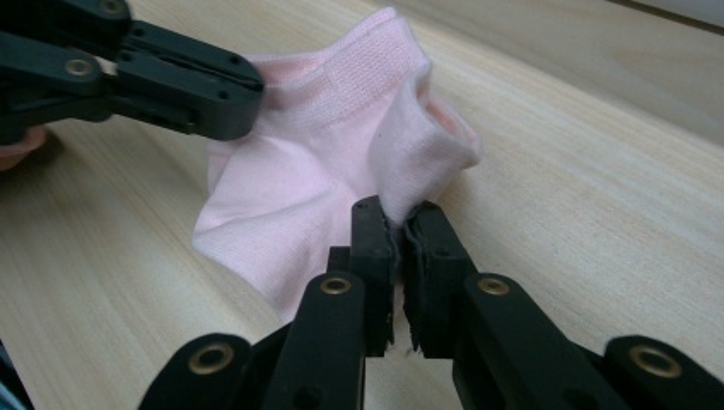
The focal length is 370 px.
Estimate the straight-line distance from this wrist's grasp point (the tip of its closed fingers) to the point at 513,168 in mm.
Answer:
53

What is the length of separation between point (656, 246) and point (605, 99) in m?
0.06

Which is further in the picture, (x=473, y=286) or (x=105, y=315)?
(x=105, y=315)

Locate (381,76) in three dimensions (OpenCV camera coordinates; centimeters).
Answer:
(0.5, -3.4, 9.7)

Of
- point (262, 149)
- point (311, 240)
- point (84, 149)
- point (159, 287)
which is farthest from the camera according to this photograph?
point (84, 149)

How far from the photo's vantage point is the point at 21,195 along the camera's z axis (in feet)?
0.54

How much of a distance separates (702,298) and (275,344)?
12.7cm

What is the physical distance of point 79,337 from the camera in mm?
139

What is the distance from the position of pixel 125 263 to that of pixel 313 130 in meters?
0.10

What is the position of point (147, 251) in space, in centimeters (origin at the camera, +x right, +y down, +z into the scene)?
(-8.4, 1.9, 14.6)

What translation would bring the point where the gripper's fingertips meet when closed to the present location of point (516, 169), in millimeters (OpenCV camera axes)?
(46, -19, 19)

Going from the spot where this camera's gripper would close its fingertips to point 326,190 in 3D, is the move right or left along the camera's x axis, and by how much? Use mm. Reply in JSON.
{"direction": "left", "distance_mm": 18}

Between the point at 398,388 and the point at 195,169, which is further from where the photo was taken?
the point at 195,169

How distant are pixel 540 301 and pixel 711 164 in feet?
0.24

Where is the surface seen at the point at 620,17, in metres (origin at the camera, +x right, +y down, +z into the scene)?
(0.100, -0.072, 0.143)

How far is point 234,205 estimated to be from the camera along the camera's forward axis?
0.350 feet

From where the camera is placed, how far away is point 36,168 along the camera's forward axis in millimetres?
168

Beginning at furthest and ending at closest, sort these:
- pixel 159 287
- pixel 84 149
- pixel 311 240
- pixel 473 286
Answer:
pixel 84 149 > pixel 159 287 > pixel 311 240 > pixel 473 286

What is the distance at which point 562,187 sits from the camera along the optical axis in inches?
5.01

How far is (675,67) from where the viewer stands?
0.13m

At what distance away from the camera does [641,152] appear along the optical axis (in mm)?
126

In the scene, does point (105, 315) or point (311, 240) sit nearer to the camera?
point (311, 240)

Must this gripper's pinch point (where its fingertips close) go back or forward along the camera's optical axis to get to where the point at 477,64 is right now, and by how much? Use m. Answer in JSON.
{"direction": "forward", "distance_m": 0.035}

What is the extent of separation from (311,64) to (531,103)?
0.09m

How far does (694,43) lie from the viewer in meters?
0.14

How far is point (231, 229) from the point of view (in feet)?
0.32
